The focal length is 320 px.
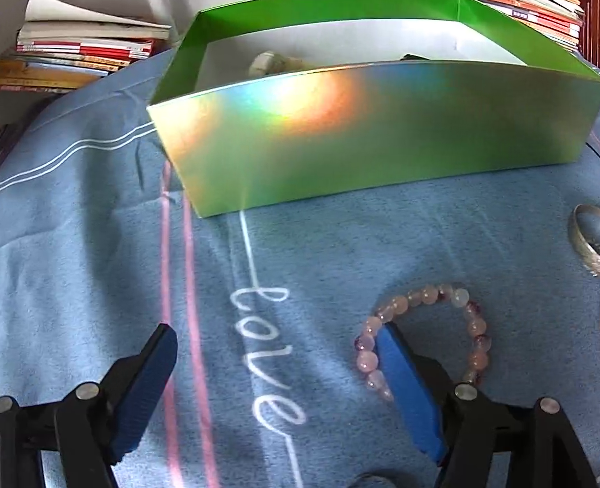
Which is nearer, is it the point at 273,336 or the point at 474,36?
the point at 273,336

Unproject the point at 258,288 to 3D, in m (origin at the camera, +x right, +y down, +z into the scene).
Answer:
(-0.019, 0.020, 0.145)

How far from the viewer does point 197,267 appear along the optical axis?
0.15m

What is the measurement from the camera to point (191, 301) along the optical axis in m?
0.14

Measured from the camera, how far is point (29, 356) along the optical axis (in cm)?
12.8

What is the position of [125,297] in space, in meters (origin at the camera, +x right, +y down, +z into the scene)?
(-0.089, 0.028, 0.146)

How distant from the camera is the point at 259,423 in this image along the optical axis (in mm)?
109

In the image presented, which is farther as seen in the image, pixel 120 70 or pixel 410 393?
pixel 120 70

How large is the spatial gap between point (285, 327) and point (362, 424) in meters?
0.05

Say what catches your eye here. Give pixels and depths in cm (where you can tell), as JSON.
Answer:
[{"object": "pink bead bracelet", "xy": [423, 298]}, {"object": "green box", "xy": [379, 142], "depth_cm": 14.6}]

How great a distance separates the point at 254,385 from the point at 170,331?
40 mm

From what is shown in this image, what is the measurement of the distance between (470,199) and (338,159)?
0.08 metres

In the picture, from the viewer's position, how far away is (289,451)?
101 mm

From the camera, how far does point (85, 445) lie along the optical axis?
1.88 inches

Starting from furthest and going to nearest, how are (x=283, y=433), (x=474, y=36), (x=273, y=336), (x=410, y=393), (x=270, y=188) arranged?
1. (x=474, y=36)
2. (x=270, y=188)
3. (x=273, y=336)
4. (x=283, y=433)
5. (x=410, y=393)

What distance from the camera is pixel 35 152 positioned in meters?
0.27

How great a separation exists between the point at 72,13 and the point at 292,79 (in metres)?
0.39

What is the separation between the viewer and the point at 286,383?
11.8 centimetres
